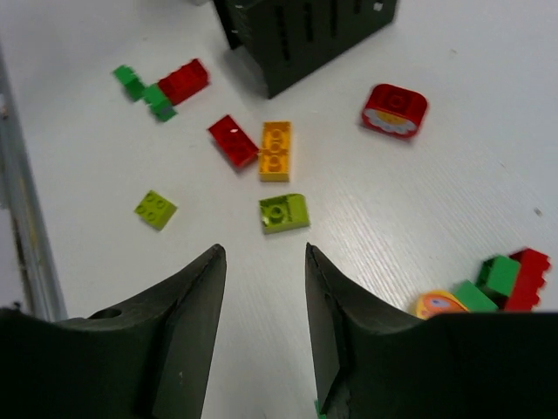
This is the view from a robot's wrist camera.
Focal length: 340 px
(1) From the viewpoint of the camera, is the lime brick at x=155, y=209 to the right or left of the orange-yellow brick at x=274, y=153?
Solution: left
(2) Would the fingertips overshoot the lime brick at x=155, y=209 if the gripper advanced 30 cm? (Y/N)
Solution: Y
